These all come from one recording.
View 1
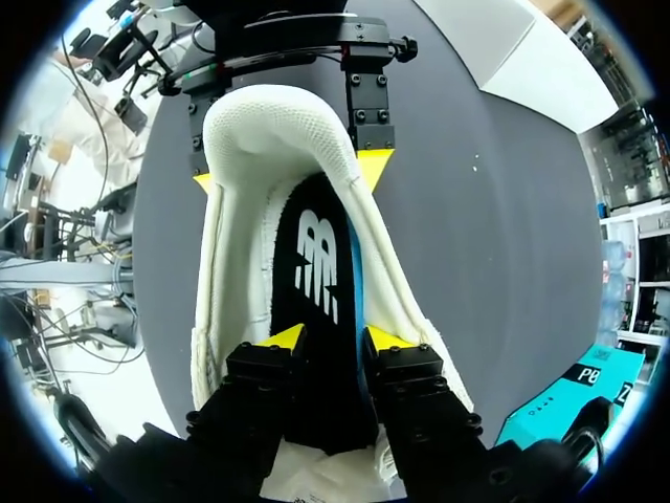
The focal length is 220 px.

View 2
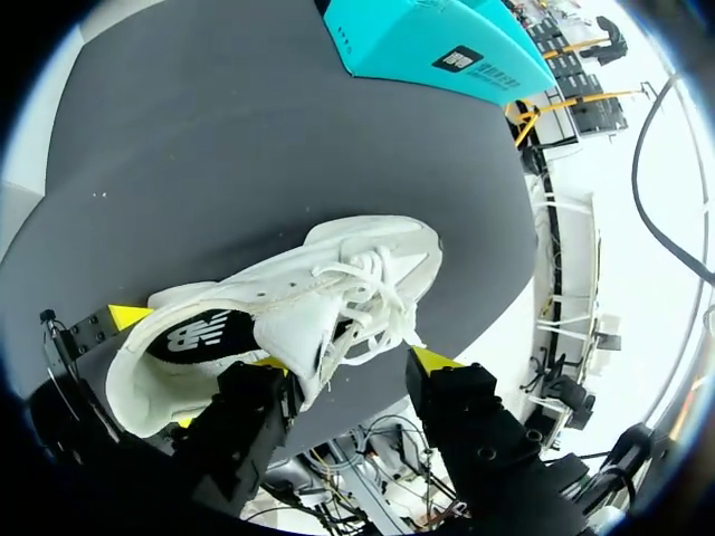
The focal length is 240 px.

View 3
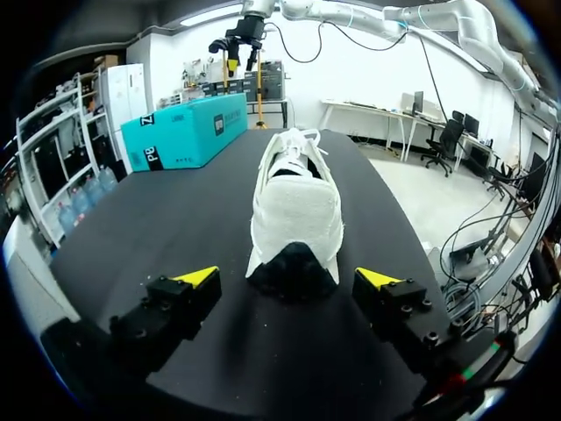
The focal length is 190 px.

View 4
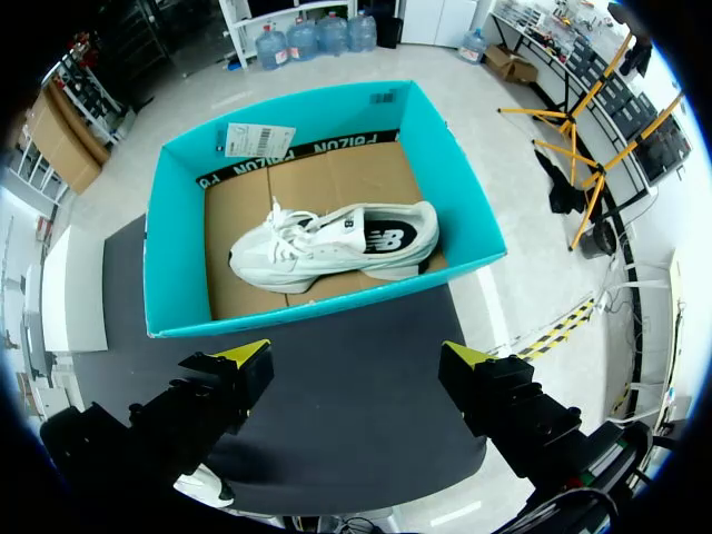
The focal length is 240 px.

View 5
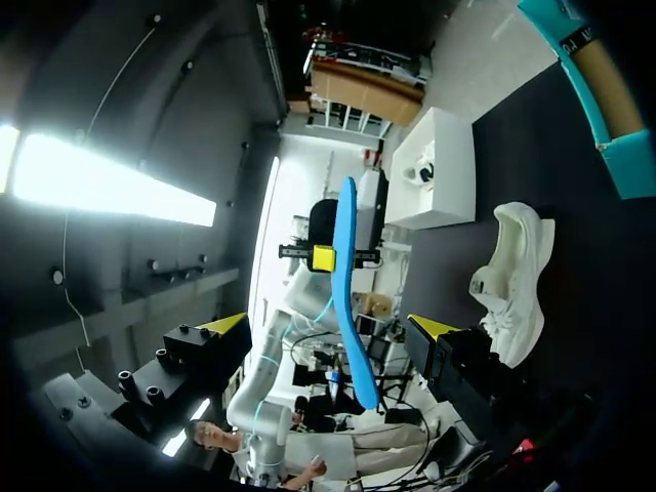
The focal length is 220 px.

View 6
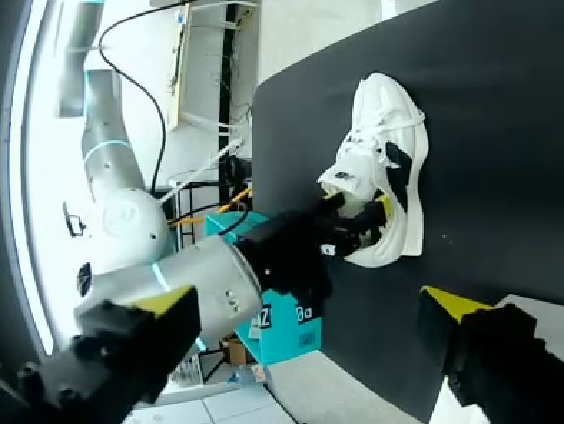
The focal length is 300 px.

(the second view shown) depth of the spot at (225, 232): 0.178 meters.
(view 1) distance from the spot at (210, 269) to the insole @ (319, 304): 0.060 meters.
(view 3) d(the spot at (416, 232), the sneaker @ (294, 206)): 1.593 meters.
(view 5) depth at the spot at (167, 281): 2.483 meters.
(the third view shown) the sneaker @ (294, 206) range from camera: 0.126 meters.
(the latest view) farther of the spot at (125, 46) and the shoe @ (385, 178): The spot at (125, 46).
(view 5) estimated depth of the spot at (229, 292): 5.059 meters.
